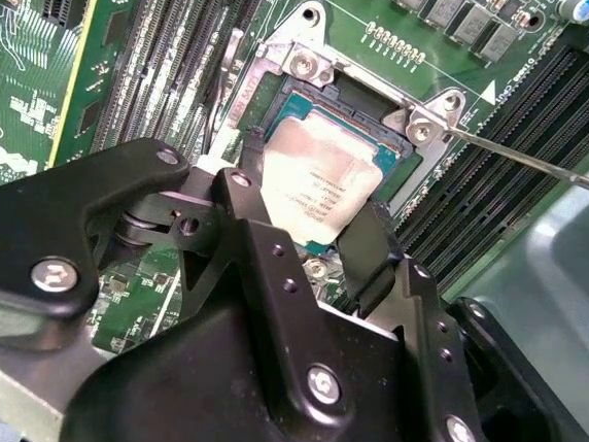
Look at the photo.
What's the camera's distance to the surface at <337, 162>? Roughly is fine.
approximately 14 centimeters

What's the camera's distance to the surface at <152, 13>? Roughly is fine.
approximately 12 centimeters

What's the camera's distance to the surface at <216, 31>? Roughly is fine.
approximately 13 centimeters

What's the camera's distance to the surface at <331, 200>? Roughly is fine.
approximately 15 centimeters

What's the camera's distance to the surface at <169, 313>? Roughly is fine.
approximately 20 centimeters

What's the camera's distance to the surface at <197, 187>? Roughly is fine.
approximately 11 centimeters

